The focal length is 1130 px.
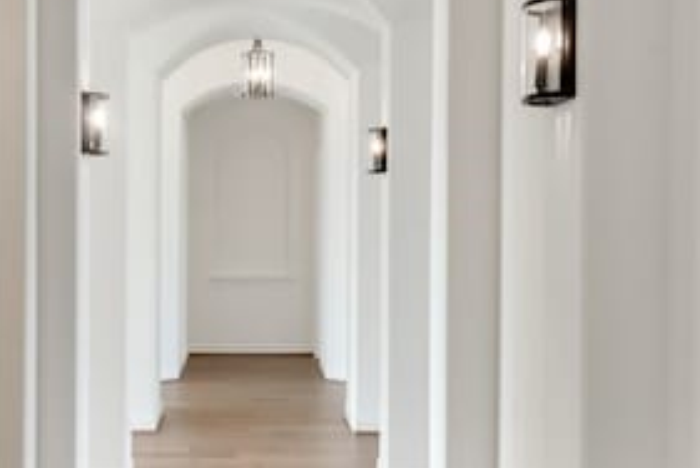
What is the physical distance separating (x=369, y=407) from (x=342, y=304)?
268 centimetres

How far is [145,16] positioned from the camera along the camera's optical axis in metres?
6.64

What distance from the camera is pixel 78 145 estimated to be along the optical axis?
4255 millimetres

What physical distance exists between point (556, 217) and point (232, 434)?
5291mm

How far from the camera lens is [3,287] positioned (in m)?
3.85

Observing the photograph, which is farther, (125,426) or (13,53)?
(125,426)

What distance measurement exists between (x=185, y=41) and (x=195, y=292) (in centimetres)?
526

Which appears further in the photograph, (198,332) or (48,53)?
(198,332)

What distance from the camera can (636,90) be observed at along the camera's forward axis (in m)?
2.53

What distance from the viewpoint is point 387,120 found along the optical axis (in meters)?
6.32

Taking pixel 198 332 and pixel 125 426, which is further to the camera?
pixel 198 332

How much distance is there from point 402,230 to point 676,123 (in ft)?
12.5

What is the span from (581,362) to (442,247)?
191cm

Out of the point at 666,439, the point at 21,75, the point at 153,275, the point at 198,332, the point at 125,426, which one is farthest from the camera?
the point at 198,332

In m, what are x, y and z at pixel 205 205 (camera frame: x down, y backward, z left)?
(-0.33, -12.87, 1.66)

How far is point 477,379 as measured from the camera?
4356 millimetres

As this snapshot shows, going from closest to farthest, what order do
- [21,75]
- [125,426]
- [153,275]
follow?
[21,75]
[125,426]
[153,275]

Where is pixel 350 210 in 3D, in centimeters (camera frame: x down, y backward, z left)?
(-18, -859, 1)

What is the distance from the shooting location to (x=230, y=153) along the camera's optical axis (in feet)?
42.4

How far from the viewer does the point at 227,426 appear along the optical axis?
8001 mm

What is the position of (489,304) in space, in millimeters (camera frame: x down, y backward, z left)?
(269, -4341, -521)

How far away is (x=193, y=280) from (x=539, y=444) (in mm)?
9471

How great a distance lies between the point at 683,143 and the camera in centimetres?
249
